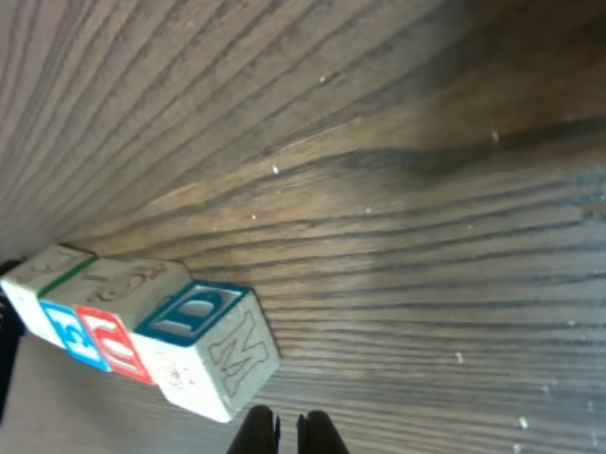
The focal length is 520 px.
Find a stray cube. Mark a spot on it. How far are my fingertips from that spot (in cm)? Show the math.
Where the fingertips would meet: at (301, 435), depth: about 9.5 cm
Stray cube: at (206, 344), depth: about 14.7 cm
Ahead = object depth - fingertip depth = 14.7 - 9.5 = 5.2 cm
Right of the fingertips: about -2.7 cm
Down from the fingertips: about -0.7 cm
Total distance = sqrt(ahead^2 + right^2 + down^2) = sqrt(5.2^2 + (-2.7)^2 + (-0.7)^2) = 5.9 cm
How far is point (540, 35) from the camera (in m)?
0.079
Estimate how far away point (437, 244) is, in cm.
11.2
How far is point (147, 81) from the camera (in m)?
0.138
